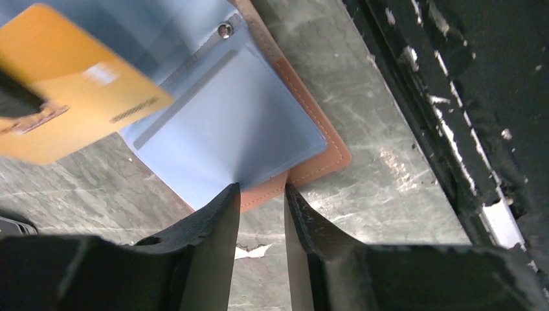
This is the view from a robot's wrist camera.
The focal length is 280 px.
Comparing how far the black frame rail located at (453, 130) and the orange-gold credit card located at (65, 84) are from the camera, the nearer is the orange-gold credit card.
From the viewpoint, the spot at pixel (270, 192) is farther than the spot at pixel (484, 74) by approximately 48 mm.
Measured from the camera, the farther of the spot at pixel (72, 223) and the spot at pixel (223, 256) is the spot at pixel (72, 223).
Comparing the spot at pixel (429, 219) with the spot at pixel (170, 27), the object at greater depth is the spot at pixel (429, 219).
